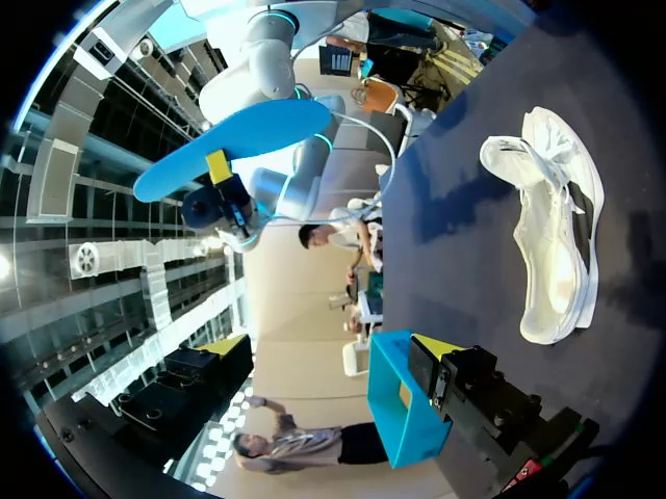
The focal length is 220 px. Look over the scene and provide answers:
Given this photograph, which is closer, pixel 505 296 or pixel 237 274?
pixel 505 296

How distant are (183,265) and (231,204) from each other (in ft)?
17.784

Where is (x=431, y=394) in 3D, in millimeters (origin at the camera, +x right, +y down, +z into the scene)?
(42, 58, 71)

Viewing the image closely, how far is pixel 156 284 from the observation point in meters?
3.283

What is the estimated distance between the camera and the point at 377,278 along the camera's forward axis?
219.5cm

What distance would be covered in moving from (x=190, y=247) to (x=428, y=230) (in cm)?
529.7

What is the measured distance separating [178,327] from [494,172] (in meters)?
5.221

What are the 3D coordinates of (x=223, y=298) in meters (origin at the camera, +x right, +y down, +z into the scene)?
(-2.974, 1.219, 5.480)

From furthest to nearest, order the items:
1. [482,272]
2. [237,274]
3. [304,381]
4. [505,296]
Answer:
[237,274] > [304,381] > [482,272] > [505,296]

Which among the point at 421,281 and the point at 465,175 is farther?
the point at 421,281

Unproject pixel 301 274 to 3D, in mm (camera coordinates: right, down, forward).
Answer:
(-340, 231, 2490)

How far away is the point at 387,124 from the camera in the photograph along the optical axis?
4.280ft

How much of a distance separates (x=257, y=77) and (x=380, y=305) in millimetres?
1760

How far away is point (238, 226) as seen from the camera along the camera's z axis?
33.0cm

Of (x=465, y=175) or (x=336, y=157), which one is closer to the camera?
(x=465, y=175)

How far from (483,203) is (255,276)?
2.437 meters

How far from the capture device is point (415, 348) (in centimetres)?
8.9

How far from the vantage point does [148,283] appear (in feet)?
10.080

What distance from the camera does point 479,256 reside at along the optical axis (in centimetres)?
37.2

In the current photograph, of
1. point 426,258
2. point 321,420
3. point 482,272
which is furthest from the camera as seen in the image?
point 321,420

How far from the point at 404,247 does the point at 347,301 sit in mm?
1543

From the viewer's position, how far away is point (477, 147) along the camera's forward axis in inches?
13.20

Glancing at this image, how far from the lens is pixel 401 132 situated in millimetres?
1321
